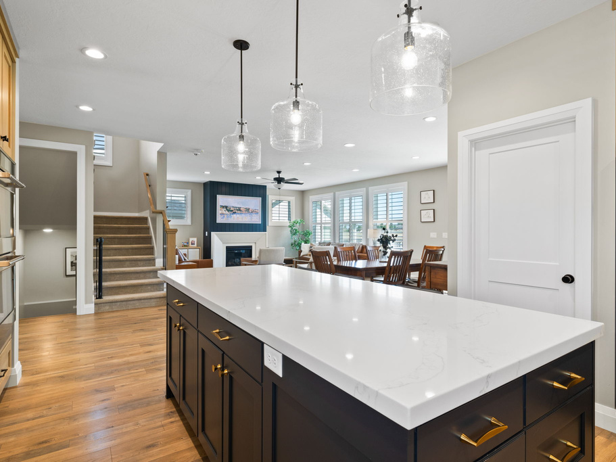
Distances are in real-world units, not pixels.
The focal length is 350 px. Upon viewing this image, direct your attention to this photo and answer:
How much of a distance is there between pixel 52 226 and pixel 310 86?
4.54 meters

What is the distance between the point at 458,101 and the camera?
2.91 meters

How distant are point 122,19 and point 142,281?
412cm

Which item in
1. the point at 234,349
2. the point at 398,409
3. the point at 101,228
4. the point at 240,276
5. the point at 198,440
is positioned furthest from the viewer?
the point at 101,228

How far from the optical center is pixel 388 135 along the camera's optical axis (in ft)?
16.0

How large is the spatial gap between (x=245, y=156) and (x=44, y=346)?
2.87 meters

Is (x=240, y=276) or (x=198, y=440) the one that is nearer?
(x=198, y=440)

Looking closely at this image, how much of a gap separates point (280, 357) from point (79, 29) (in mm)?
2737

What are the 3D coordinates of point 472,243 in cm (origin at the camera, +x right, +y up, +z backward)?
(134, -10, -281)

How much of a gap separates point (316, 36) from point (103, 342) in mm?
3546

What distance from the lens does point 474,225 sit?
281cm

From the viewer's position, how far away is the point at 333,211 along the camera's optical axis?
10637mm

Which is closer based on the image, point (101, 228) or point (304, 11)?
point (304, 11)

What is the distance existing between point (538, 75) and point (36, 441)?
3.85 m

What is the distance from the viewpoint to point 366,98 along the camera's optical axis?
3.58m

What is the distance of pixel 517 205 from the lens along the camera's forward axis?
2.54 m

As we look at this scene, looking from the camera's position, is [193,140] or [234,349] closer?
[234,349]

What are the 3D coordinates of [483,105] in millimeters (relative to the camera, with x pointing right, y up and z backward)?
(1382, 992, -2723)

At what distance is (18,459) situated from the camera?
180 cm

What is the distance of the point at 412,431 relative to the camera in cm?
63

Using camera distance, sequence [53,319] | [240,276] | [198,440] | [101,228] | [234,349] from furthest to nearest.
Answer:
[101,228]
[53,319]
[240,276]
[198,440]
[234,349]

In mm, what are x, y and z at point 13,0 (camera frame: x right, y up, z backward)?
(-1790, 1404, -2150)

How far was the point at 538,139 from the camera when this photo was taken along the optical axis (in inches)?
95.7
